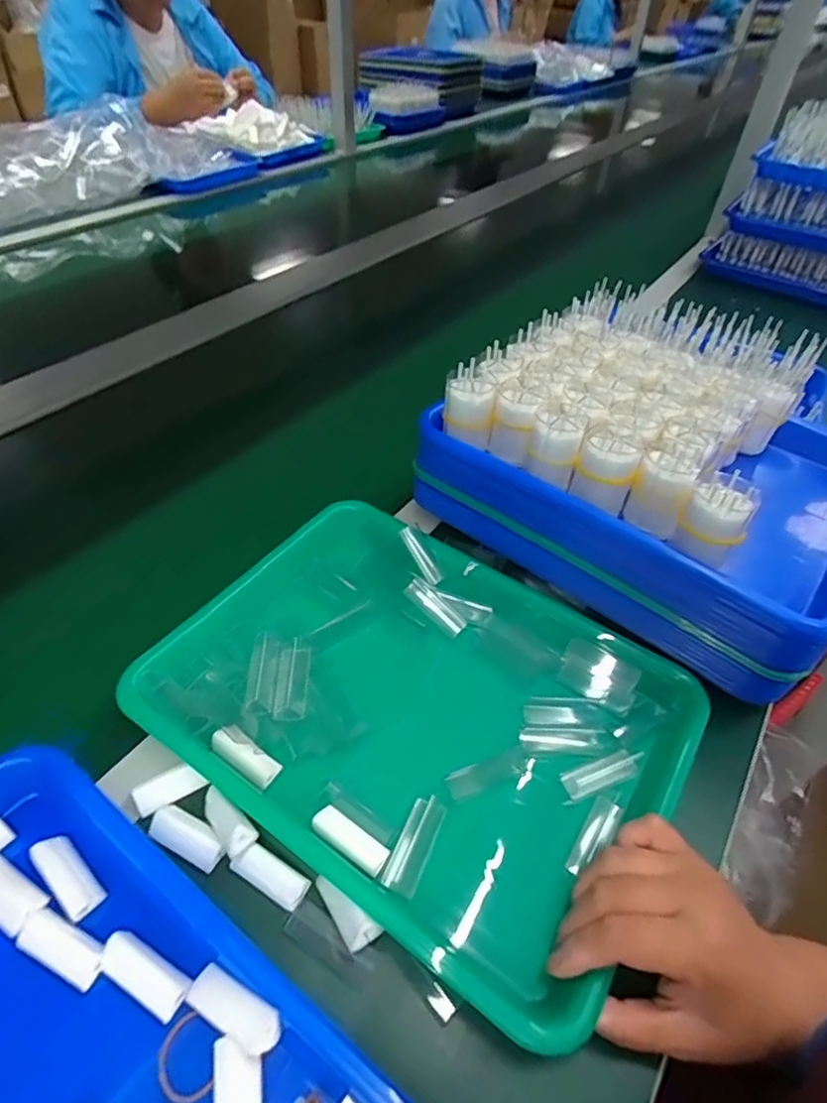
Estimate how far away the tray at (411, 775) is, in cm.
41.0
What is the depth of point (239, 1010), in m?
0.27
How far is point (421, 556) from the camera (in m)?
0.48
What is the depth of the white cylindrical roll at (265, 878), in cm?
33.3
